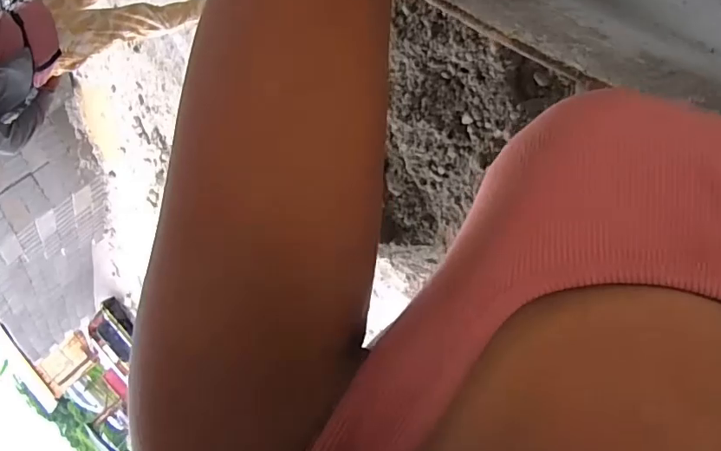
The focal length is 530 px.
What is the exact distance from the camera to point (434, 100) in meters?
1.35

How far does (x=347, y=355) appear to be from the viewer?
16.8 cm

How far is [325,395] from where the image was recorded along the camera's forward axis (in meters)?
0.15

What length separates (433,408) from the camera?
146 mm

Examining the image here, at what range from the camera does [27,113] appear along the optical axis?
150.4 centimetres

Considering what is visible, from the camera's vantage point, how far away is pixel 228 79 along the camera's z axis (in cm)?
17.9

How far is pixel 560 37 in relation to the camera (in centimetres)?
26.4

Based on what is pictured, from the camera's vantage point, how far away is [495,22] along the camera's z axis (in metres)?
0.27
